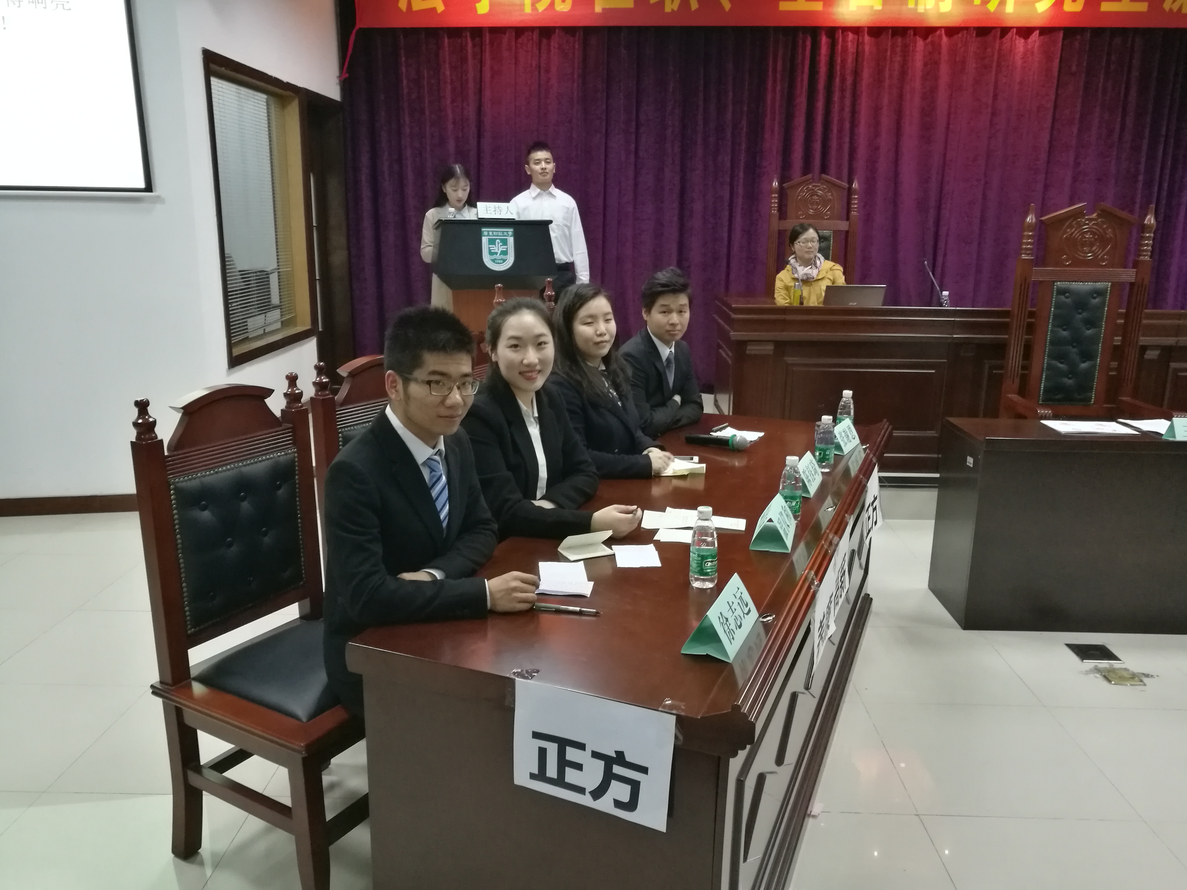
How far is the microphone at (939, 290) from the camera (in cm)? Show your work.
Edges: (925, 259), (942, 307)
Real span across the line of sight ~ 28.0 cm
Apparent span = sqrt((942 - 925)**2 + (307 - 259)**2) = 51 px
Focal length ~ 930 px
Depth = focal length * real span / apparent span = 930 * 28.0 / 51 = 510.6 cm
